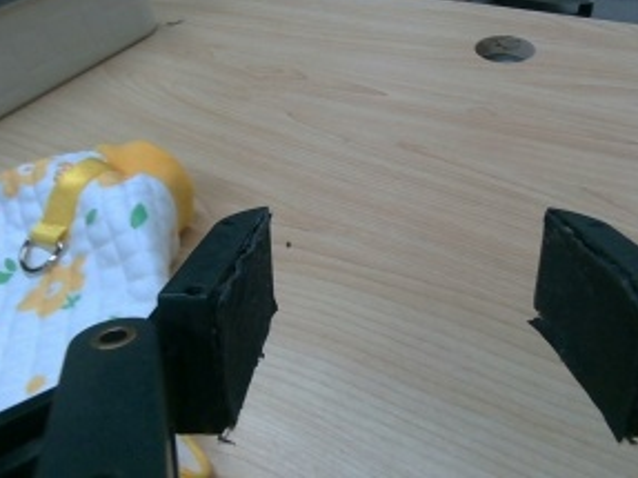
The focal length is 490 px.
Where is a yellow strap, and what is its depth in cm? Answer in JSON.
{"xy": [47, 232], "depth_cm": 21.4}
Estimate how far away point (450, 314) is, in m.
0.226
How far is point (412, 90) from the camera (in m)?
0.370
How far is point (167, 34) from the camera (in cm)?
47.4
